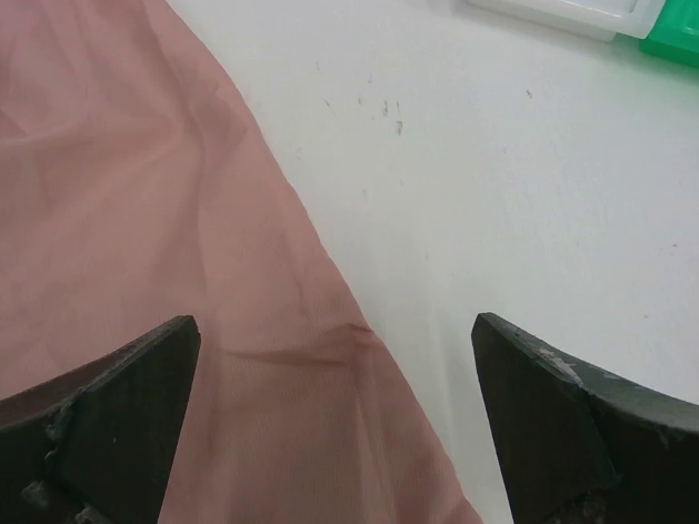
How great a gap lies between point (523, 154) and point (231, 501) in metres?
0.23

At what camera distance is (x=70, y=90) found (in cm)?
23.5

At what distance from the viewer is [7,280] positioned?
0.630 ft

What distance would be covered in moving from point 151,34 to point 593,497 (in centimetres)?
28.1

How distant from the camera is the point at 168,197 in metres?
0.21

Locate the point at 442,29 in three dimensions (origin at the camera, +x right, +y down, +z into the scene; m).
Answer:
(0.062, -0.155, 0.320)

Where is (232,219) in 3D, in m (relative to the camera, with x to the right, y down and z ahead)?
(-0.048, -0.018, 0.197)

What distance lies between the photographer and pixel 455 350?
21.0 cm

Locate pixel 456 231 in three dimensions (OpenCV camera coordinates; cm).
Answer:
(5.3, -1.5, 24.0)

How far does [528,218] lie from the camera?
249 mm

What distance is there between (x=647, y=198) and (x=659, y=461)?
240 millimetres

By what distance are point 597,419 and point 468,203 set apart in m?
0.18

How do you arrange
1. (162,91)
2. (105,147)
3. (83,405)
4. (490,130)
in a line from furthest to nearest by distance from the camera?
(490,130) > (162,91) > (105,147) > (83,405)

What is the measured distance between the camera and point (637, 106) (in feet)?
0.98

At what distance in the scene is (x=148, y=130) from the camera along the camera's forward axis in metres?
0.23

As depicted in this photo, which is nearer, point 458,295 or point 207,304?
point 207,304

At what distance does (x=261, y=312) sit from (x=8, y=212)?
0.398 ft

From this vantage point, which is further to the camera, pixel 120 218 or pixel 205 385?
pixel 120 218

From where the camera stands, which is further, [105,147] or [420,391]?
[105,147]

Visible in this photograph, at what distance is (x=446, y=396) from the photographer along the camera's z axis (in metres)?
0.20

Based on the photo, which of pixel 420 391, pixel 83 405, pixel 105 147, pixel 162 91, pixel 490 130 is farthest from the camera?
pixel 490 130

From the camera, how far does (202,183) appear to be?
21.0 centimetres
